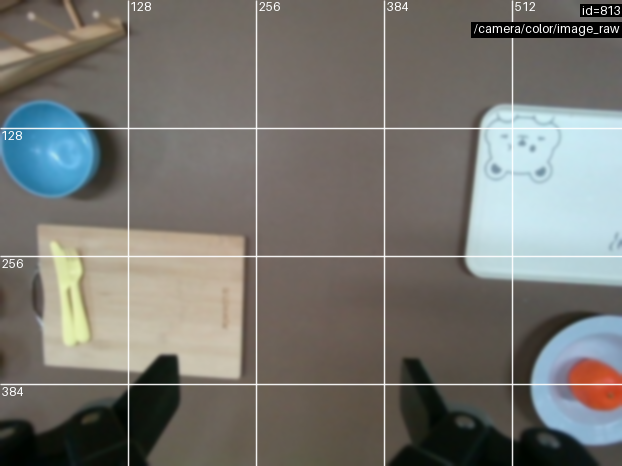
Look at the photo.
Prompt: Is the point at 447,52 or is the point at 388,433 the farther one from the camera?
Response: the point at 388,433

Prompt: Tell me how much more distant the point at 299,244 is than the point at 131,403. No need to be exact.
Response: approx. 49 cm

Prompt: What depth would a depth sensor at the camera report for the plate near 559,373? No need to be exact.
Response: approx. 62 cm

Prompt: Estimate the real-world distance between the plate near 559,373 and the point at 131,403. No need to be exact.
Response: approx. 70 cm

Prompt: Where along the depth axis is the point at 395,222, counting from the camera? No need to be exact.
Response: approx. 60 cm

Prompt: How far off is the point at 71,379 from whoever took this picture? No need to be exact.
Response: approx. 64 cm

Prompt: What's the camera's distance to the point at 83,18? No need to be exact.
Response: approx. 56 cm

